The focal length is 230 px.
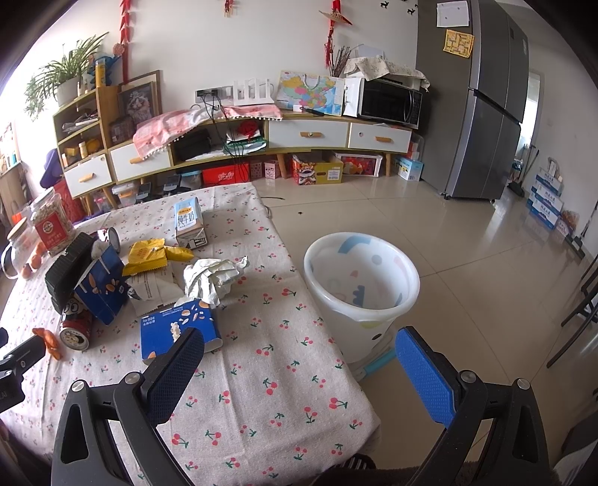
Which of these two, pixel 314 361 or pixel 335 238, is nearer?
pixel 314 361

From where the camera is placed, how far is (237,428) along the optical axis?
16.2 cm

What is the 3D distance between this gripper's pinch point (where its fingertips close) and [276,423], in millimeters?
116

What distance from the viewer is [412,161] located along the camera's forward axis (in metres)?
1.408

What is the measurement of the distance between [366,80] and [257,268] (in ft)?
4.139

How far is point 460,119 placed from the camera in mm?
963

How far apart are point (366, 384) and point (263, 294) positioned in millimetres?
385

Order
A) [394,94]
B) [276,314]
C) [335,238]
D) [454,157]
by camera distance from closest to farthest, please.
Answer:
[276,314] < [335,238] < [394,94] < [454,157]

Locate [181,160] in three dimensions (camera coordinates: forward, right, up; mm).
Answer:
(1075, -664, 574)

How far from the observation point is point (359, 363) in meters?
0.406

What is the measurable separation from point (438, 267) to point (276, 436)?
0.884 metres

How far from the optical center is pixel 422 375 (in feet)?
0.250

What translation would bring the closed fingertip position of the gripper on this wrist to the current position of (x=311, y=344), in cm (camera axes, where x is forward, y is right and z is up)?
(11.1, 1.1, -5.1)

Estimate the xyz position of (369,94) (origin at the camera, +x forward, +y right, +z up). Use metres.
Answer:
(1.007, 0.389, 0.959)

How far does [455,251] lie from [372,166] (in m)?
0.829

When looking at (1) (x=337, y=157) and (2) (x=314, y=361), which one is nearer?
(2) (x=314, y=361)

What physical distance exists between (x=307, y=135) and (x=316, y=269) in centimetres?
104.0

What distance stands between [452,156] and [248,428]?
1665mm

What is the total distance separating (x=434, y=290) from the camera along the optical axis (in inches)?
28.46

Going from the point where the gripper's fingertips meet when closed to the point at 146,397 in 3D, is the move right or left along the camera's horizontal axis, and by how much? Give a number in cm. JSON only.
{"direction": "left", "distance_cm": 5.3}

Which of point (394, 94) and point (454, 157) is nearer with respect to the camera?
point (394, 94)

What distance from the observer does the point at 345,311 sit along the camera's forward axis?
0.928 ft

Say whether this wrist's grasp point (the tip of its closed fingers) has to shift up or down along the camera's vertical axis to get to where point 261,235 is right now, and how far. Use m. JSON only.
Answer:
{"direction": "up", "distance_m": 0.084}

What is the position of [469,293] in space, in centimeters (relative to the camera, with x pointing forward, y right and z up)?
(71.1, 65.3, -11.5)

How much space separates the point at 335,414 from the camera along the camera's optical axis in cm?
18.0

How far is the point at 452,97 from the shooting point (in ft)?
3.071

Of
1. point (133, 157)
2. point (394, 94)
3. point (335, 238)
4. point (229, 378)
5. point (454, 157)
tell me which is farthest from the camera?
point (454, 157)
